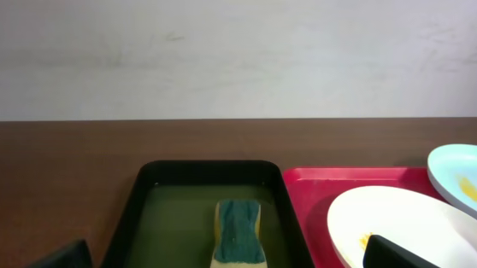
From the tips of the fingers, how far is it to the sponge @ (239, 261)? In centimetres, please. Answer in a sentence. Distance from the claw tips to the sponge @ (239, 261) is estimated at 18 centimetres.
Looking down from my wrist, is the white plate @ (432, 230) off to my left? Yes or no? no
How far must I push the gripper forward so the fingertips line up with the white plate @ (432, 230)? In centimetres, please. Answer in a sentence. The forward offset of the white plate @ (432, 230) from the gripper's fingertips along the tool axis is 19 centimetres.
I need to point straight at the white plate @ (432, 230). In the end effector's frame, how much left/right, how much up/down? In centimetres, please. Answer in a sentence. The sideways and vertical offset from the gripper's axis to the white plate @ (432, 230) is 25 centimetres to the right and 16 centimetres down.
